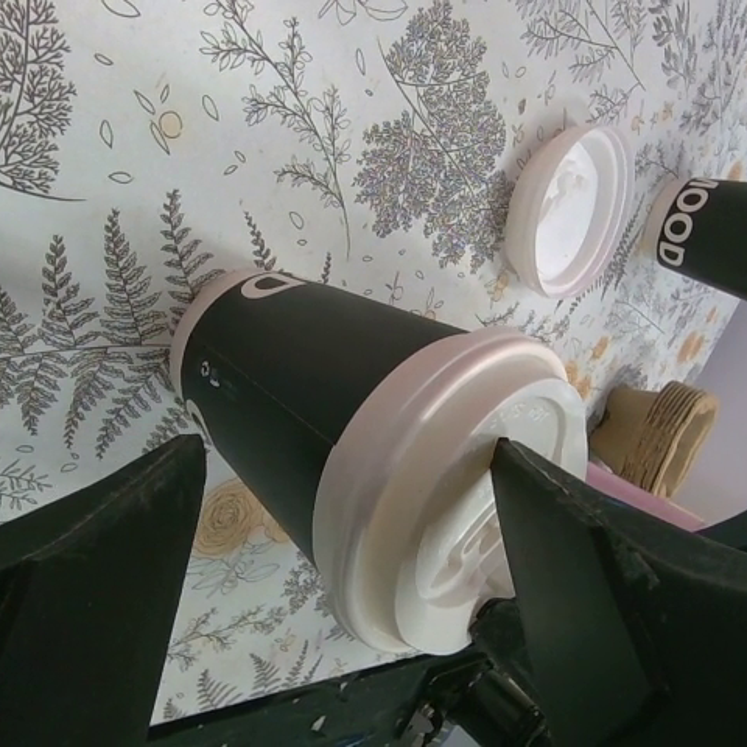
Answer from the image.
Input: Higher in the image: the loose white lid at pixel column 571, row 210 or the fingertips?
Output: The loose white lid at pixel column 571, row 210
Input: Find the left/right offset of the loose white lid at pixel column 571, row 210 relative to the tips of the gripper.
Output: Right 121 mm
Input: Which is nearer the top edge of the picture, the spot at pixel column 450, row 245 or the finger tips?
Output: The spot at pixel column 450, row 245
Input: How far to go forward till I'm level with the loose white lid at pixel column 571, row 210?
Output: ~206 mm
